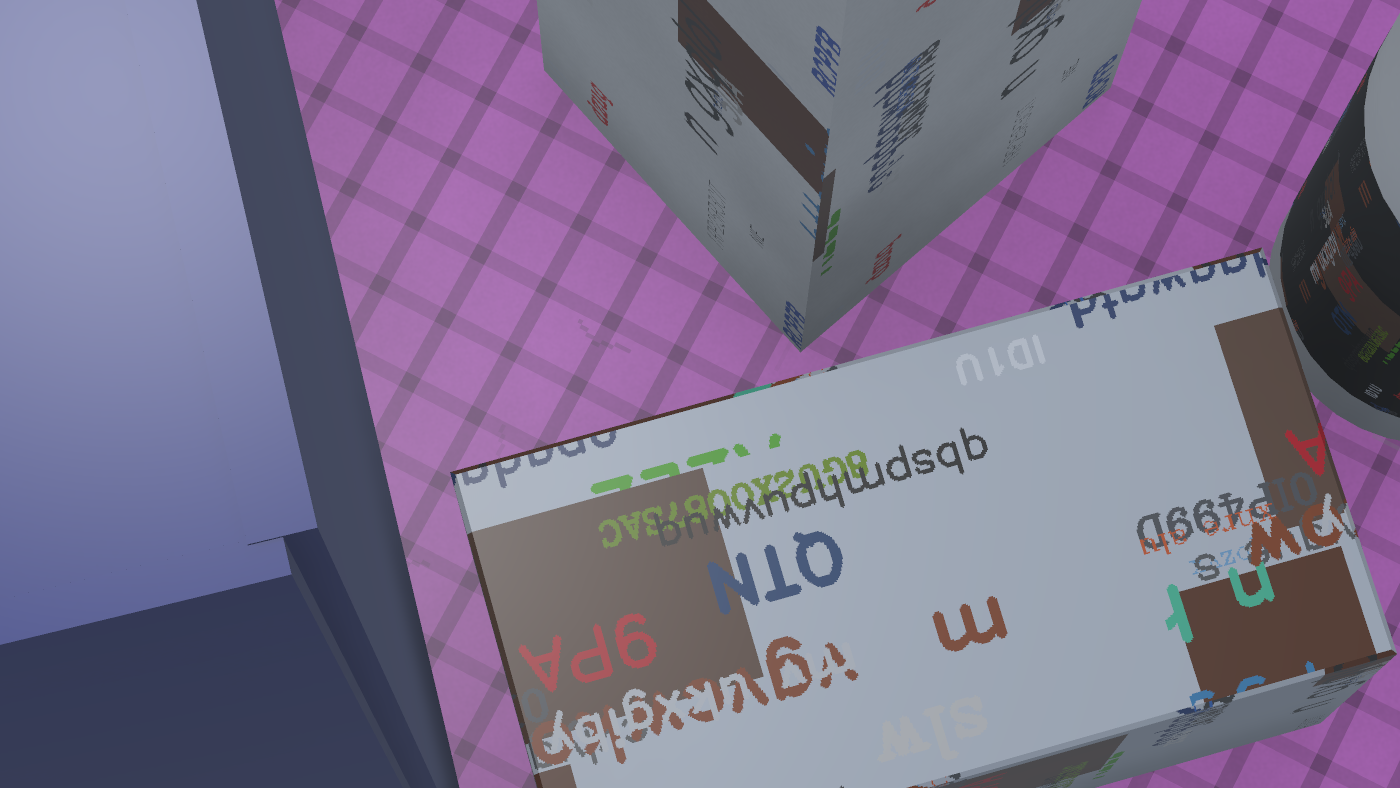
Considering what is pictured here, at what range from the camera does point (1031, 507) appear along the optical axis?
22.97 inches

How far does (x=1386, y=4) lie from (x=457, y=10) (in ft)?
0.54

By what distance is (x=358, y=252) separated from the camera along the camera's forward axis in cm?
66.7

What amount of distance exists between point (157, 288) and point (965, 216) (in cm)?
33.6

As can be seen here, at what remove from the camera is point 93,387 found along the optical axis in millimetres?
346

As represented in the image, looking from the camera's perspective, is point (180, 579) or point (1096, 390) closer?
point (180, 579)

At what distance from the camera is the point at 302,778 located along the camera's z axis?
45.6 cm

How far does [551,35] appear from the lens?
25.53 inches

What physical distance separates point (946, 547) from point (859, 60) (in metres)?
0.10

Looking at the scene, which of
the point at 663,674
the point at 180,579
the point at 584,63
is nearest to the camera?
the point at 180,579

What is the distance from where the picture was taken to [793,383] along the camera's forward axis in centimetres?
58.8

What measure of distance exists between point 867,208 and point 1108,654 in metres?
0.08

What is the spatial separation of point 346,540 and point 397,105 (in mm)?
277

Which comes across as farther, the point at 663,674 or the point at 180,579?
the point at 663,674

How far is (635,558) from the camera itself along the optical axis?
581 mm

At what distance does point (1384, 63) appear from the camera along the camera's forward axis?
0.56 m

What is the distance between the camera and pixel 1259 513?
0.58 m

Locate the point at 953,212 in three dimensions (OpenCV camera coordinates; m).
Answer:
(0.044, -0.031, 0.661)

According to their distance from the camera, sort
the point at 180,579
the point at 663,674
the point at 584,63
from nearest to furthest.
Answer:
1. the point at 180,579
2. the point at 663,674
3. the point at 584,63

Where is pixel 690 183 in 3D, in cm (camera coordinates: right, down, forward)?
(-0.2, -3.5, 64.0)

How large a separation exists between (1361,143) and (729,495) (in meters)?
0.11

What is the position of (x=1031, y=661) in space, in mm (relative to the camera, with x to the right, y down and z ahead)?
(50, 40, 578)

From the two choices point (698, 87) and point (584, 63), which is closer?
point (698, 87)
